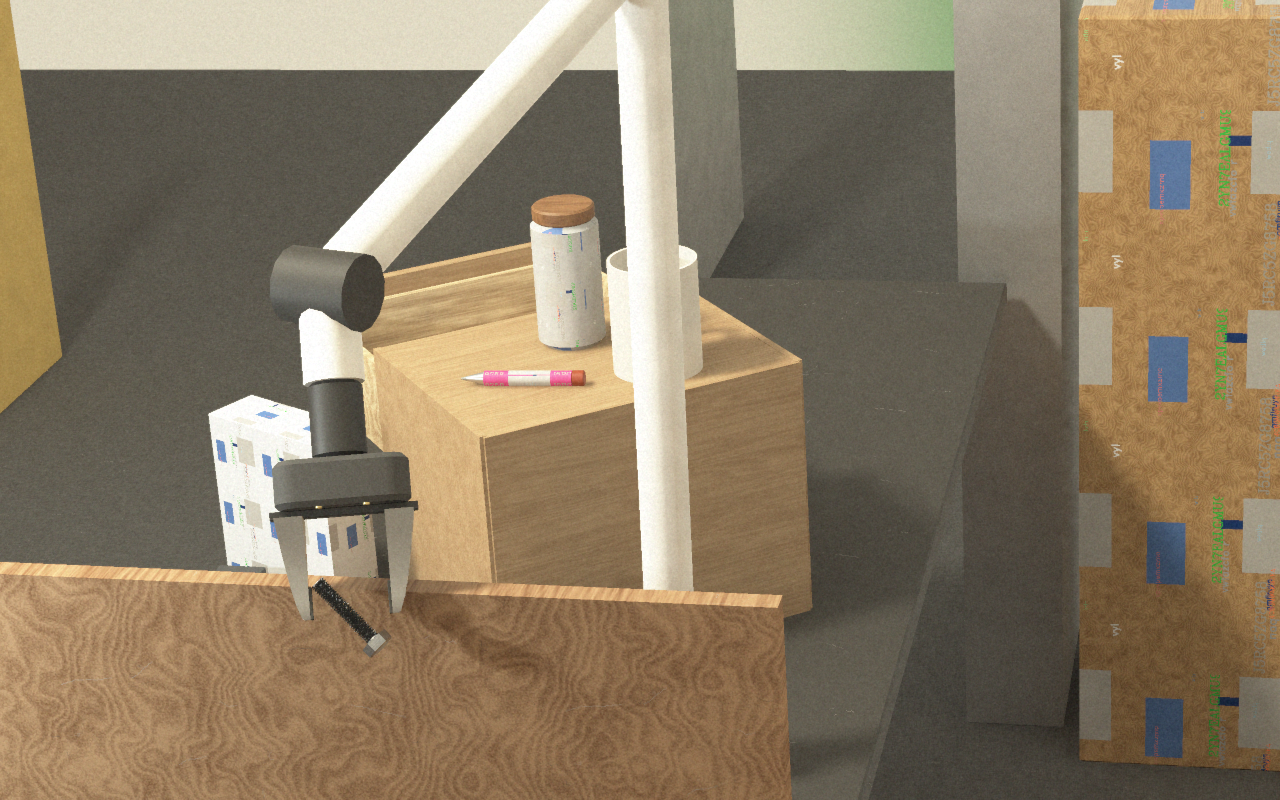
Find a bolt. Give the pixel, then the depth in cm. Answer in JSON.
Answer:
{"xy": [353, 618], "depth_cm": 201.9}

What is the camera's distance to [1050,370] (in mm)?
3714

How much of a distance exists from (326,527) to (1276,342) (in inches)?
53.10

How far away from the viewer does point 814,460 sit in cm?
316.2

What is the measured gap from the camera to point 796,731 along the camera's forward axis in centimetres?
259.1

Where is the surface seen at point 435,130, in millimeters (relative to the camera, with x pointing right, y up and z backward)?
(-154, 203, -2129)

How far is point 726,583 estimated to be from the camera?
2.76 metres

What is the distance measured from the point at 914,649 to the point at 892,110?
109.11 inches

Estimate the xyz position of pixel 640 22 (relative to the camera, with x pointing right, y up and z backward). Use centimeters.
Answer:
(0.0, 30.4, -227.8)

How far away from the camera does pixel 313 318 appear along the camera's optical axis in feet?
6.68

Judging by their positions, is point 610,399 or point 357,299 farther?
point 610,399

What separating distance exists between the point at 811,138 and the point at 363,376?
4575 millimetres

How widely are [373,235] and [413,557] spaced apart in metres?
0.83

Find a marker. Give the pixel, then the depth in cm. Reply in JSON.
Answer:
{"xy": [529, 378], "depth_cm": 269.4}

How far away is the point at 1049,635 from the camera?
386.2 cm

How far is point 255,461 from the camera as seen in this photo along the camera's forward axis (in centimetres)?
283.5

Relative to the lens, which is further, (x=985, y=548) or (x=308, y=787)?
(x=985, y=548)

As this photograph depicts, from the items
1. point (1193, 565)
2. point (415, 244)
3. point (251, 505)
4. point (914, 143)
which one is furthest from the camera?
point (914, 143)

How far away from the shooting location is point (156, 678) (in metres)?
2.12
